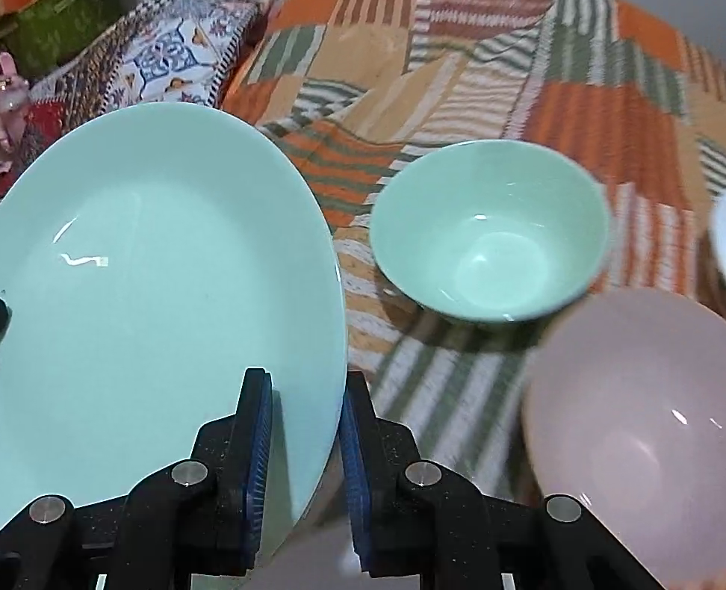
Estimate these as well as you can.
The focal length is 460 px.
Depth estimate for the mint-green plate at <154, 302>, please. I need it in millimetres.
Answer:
Its depth is about 150 millimetres.
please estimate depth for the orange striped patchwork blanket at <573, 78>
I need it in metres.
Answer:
0.437 metres or so.
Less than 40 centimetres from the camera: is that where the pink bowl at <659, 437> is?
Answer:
yep
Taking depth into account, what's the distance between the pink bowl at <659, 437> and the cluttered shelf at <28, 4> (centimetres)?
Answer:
Somewhere around 158.8 centimetres.
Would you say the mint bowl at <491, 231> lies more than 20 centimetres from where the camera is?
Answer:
yep
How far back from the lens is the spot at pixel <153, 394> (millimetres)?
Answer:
Approximately 141 millimetres.
